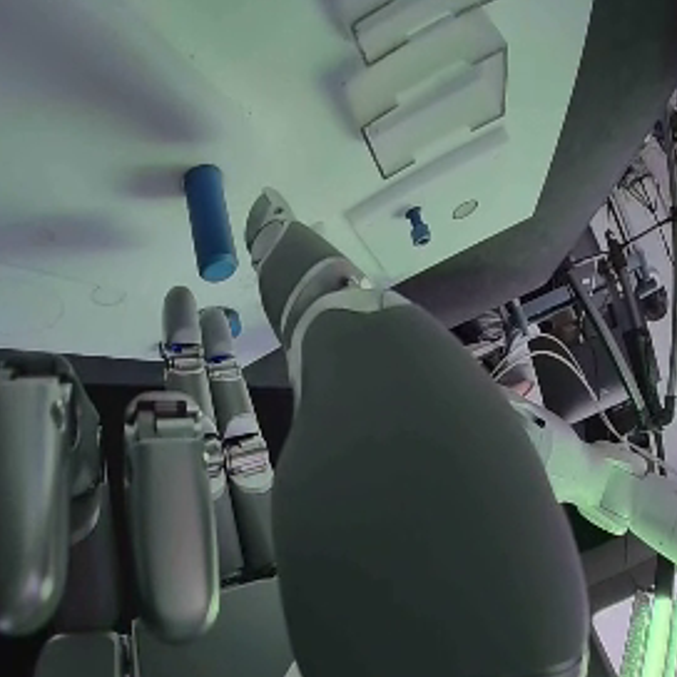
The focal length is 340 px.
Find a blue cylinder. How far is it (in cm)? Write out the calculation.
Position in the image: (205, 182)
Opposite edges: (200, 165), (219, 280)
Span in the image = √((219 - 200)² + (280 - 165)²) = 117 px
True span ≈ 4.5 cm
Distance = focal length × true span / span in the image = 340 × 4.5 / 117 = 13.1 cm
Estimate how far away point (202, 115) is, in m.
0.112
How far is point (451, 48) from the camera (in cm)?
9.2
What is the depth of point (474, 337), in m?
1.669
